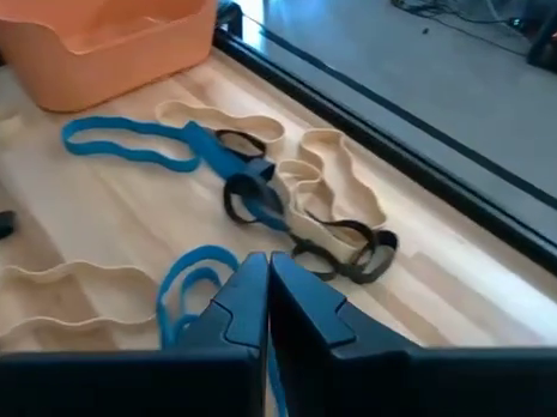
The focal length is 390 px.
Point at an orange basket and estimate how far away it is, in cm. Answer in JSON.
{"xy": [77, 71], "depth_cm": 41.0}
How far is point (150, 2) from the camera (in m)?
0.577
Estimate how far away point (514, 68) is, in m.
2.272
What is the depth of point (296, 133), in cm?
43.9
